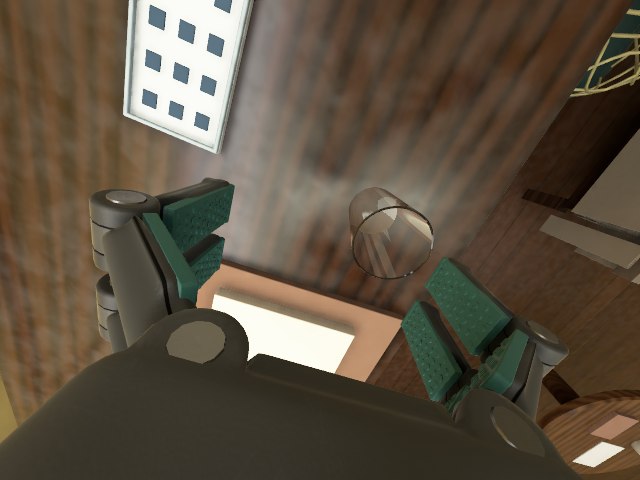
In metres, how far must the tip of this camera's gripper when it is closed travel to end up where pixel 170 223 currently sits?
0.08

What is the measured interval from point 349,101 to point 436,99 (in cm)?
9.6

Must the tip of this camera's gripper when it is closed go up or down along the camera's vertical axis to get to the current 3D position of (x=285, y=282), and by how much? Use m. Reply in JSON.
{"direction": "down", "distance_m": 0.052}

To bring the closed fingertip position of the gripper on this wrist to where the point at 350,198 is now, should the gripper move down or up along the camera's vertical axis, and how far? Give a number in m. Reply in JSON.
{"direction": "up", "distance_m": 0.067}

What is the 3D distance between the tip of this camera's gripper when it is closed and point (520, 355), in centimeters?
8.5

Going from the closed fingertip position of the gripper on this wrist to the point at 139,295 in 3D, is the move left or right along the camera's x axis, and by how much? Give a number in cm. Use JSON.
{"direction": "left", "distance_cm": 4.0}

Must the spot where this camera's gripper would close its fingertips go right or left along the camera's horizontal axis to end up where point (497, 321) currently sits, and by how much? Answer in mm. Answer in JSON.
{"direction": "right", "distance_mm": 59}

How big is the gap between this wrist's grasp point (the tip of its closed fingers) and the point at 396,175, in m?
0.21

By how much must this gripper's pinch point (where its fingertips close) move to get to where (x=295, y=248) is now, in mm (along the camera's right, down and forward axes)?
(-40, 0, 212)

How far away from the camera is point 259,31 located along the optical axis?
0.24 m

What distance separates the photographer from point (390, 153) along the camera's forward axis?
0.930 feet

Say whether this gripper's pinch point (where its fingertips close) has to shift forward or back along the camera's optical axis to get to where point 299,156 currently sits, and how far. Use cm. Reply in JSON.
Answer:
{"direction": "forward", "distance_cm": 16.1}

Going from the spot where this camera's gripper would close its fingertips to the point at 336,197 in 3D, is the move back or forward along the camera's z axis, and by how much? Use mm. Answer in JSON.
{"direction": "forward", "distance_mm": 179}

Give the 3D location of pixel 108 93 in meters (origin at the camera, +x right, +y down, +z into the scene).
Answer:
(-0.246, -0.170, 0.270)

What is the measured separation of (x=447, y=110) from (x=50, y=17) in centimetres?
43.6

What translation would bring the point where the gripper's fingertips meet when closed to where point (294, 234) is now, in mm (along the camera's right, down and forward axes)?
(-40, -20, 203)

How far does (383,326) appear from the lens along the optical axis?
37.3 centimetres

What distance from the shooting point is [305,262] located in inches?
13.76

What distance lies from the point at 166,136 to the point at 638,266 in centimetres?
131.2

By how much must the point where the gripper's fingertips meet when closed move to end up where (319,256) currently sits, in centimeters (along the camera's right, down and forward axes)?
(-0.5, 1.2, 21.6)
